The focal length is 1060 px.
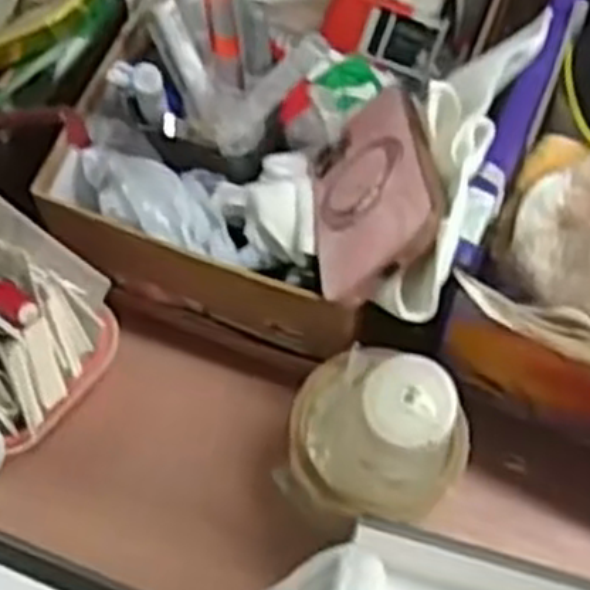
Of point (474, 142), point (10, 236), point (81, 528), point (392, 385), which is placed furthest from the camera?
point (81, 528)

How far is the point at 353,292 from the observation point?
19.89 inches

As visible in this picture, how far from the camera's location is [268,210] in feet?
1.882

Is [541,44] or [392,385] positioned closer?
[392,385]

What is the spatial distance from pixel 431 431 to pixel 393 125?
202mm

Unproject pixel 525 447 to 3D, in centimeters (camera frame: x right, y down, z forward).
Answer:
(13.2, 8.7, 60.8)

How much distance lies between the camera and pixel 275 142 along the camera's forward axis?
639mm

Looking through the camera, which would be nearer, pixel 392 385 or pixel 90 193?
pixel 392 385

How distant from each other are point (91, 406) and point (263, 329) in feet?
0.433

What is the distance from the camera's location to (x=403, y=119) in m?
0.559

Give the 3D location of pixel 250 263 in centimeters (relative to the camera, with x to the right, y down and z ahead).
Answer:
(-2.4, -1.7, 58.0)

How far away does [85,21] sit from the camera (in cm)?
60.1

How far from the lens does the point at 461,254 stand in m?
0.488

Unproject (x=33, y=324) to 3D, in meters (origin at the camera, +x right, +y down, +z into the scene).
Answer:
(-0.135, 0.015, 0.544)

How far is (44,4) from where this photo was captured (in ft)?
2.073

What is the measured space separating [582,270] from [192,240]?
20.4 centimetres

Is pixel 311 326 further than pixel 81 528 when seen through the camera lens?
No

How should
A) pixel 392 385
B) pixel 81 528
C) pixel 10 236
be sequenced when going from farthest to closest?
pixel 81 528
pixel 10 236
pixel 392 385

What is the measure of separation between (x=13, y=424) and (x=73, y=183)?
13.8cm

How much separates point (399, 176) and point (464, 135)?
0.122ft

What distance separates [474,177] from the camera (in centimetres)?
51.2

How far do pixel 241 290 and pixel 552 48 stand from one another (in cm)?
20.6

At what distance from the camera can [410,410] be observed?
1.396ft
